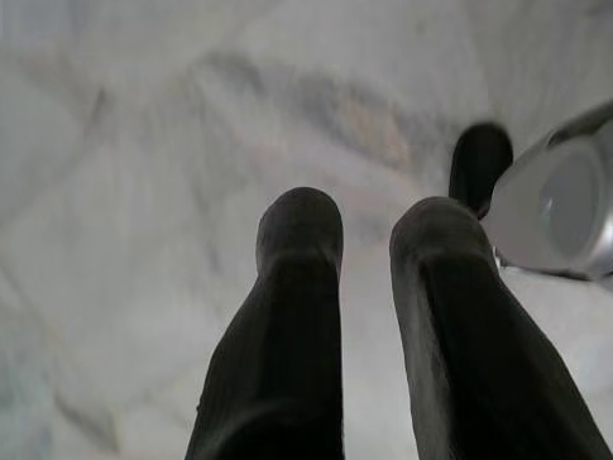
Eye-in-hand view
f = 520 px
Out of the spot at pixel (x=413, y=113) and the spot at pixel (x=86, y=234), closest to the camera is the spot at pixel (x=413, y=113).
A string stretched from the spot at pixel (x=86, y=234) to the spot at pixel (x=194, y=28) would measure 32 centimetres.
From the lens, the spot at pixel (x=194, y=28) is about 65 centimetres away.
